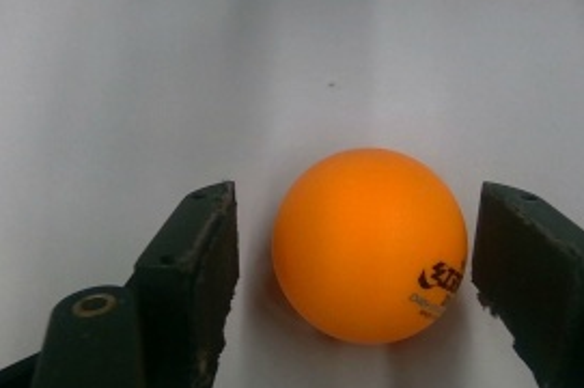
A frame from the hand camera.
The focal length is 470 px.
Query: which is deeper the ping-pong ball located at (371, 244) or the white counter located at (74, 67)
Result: white counter
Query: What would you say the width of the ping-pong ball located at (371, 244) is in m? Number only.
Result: 0.04
